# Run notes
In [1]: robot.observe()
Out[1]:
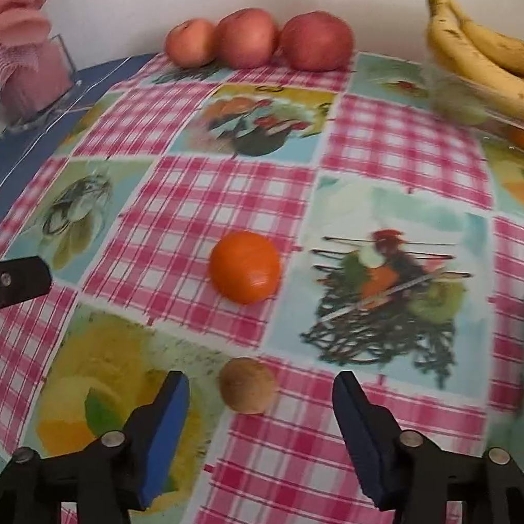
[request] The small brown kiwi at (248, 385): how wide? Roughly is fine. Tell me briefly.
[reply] It's about 1 in across.
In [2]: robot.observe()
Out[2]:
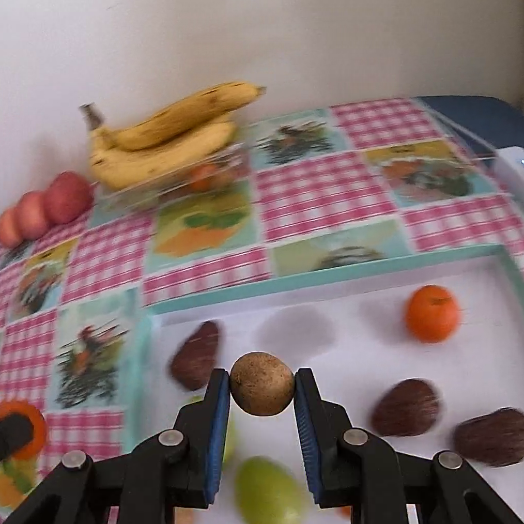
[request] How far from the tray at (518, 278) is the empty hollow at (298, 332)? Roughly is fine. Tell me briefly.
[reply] Estimated: 7 in.
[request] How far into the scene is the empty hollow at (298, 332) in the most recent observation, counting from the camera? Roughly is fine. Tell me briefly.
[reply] About 9 in from the camera.
